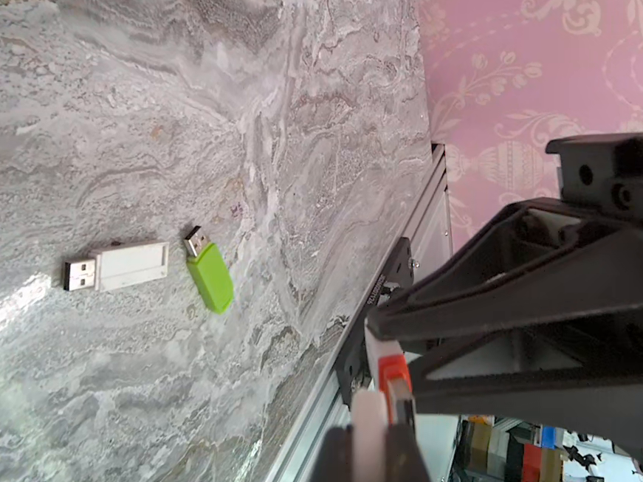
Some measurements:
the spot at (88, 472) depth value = 10 inches
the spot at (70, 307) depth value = 9 inches
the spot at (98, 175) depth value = 9 inches
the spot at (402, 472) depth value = 3 inches
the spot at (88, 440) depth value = 10 inches
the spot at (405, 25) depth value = 23 inches
